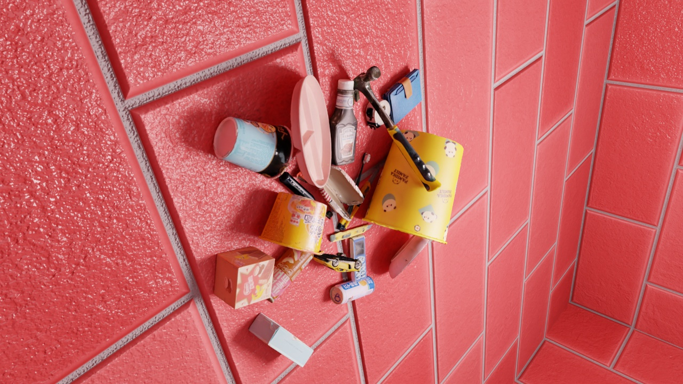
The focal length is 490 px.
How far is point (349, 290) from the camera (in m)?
1.321
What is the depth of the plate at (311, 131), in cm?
100.1
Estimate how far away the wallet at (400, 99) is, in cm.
128.3
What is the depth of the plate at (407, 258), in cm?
145.3
